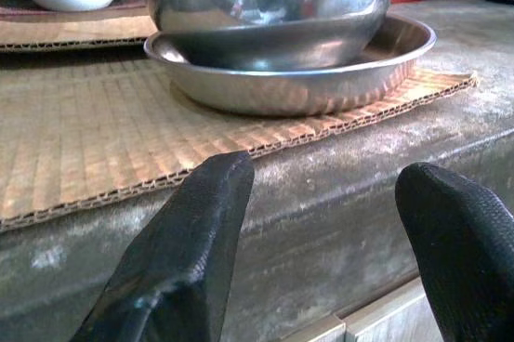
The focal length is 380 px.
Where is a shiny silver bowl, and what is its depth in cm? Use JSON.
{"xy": [271, 13], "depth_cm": 17.2}
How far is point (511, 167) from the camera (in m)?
0.21
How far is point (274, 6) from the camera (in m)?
0.17
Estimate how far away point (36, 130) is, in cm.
17.7
